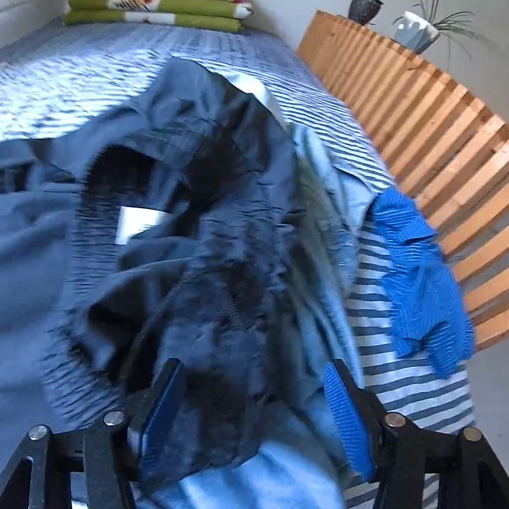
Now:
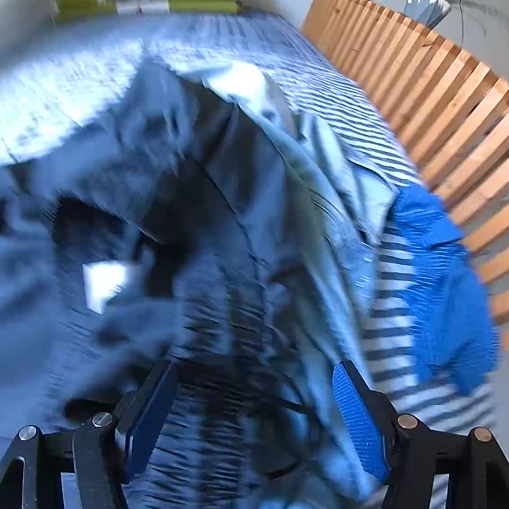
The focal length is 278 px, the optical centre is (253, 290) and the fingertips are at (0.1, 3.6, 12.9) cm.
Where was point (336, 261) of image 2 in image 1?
[323, 242]
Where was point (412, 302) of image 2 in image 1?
[389, 287]
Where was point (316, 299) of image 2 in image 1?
[306, 266]
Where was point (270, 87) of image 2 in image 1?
[269, 98]
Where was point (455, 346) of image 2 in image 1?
[429, 324]
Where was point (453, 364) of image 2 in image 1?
[428, 345]
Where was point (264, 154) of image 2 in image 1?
[276, 133]
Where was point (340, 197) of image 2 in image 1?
[327, 193]
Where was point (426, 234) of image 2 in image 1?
[401, 232]
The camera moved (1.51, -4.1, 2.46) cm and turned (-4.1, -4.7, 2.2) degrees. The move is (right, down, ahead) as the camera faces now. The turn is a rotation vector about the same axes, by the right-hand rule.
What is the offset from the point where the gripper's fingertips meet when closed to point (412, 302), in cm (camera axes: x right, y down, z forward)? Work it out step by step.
Same point in image 1: (389, 287)
Lens distortion: noticeable, but triangulation still works here
Without the rotation = (389, 287) rotated by (4.1, 4.7, -2.2) degrees = (419, 261)
Shift in y = 261 - 302 = -41 px
Pixels from centre = 261 - 290 = -29 px
Depth = (focal length * move down - pixels from centre * move ahead) / shift = (278 * (-4.1) - (-29) * 2.46) / (-41) = (-1139.8 - (-71.34)) / (-41) = -1068.46 / (-41) = 26.1 cm
Right of the camera ≈ 16.9 cm
Down from the camera ≈ 1.2 cm
From the fingertips = (right, down, depth) - fingertips = (16.9, 1.2, 26.1) - (0.1, 3.6, 12.9) = (16.8, -2.4, 13.2) cm
Between the fingers? no
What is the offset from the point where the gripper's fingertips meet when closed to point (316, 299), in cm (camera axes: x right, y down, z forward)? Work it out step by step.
Same point in image 1: (306, 266)
Lens distortion: small
Without the rotation = (306, 266) rotated by (4.1, 4.7, -2.2) degrees = (329, 243)
Shift in y = 243 - 299 = -56 px
Pixels from centre = 243 - 290 = -47 px
Depth = (focal length * move down - pixels from centre * move ahead) / shift = (278 * (-4.1) - (-47) * 2.46) / (-56) = (-1139.8 - (-115.62)) / (-56) = -1024.18 / (-56) = 18.3 cm
Right of the camera = (x - centre x) * depth / focal length = (316 - 253) * 18.3 / 278 = 4.1 cm
Down from the camera = (y - centre y) * depth / focal length = (299 - 290) * 18.3 / 278 = 0.6 cm
From the fingertips = (right, down, depth) - fingertips = (4.1, 0.6, 18.3) - (0.1, 3.6, 12.9) = (4.0, -3.0, 5.4) cm
Between the fingers? no
